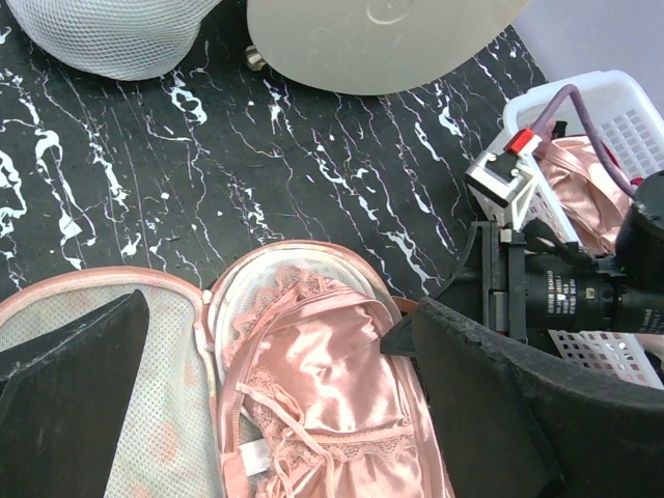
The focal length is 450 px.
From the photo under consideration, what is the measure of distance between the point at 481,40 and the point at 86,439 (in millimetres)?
440

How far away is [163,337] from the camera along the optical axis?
12.49 inches

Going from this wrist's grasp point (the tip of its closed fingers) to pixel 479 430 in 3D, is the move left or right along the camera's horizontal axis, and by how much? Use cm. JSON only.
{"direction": "right", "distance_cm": 5.0}

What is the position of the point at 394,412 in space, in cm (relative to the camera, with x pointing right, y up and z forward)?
(4.7, -12.4, 34.5)

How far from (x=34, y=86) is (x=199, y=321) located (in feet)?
0.782

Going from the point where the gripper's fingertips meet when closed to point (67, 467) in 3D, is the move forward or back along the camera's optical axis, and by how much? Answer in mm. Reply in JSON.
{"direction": "back", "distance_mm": 57}

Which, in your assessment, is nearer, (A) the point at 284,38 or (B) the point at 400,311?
(A) the point at 284,38

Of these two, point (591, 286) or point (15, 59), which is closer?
point (591, 286)

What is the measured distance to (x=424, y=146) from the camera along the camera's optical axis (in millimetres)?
530

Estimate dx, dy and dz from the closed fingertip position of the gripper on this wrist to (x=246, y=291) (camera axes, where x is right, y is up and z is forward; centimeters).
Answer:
(-4.9, -1.3, 19.6)

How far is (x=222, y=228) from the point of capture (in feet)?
1.256

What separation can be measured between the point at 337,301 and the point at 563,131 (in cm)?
38.6

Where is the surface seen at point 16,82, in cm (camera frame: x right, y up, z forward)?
(-25.6, 13.6, 33.7)

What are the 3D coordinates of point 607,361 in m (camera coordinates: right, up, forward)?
(0.258, -0.106, 0.448)

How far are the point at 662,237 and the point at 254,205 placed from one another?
28.9 centimetres

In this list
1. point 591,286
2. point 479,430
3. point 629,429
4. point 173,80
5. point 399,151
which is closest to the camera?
point 629,429

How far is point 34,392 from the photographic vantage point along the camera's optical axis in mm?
78

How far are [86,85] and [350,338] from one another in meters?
0.310

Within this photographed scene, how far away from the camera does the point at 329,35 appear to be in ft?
1.285

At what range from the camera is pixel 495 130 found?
0.600 metres

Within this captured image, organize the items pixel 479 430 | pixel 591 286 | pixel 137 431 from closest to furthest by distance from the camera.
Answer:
pixel 479 430
pixel 137 431
pixel 591 286

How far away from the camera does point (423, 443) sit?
35.6cm

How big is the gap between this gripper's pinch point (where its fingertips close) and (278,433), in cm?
20.7

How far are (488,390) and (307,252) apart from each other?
11.18 inches

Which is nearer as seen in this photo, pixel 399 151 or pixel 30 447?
pixel 30 447

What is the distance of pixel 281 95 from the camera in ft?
1.503

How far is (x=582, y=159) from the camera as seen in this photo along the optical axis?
0.501m
